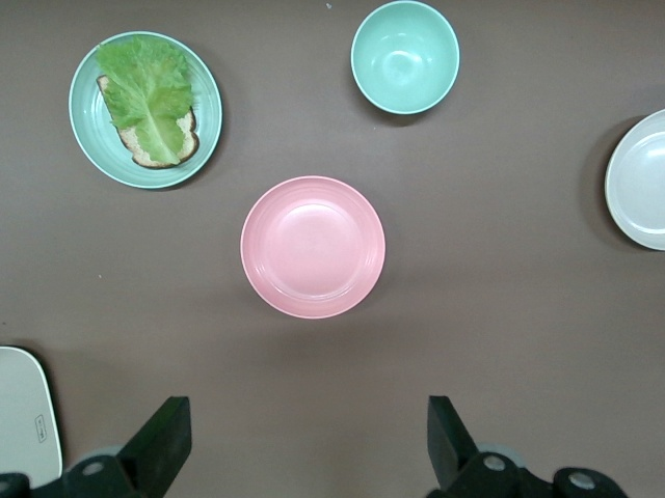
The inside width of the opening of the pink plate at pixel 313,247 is 18.6 cm.
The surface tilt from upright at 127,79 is 87°.
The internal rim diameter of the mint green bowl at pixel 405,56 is 12.7 cm.
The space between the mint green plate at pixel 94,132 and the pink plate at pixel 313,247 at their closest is 8.8 cm.
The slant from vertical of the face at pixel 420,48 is 71°.
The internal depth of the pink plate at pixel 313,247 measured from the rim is 2.1 cm.
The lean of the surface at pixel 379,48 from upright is 69°.
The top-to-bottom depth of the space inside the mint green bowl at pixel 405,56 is 3.1 cm.
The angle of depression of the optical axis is 83°.
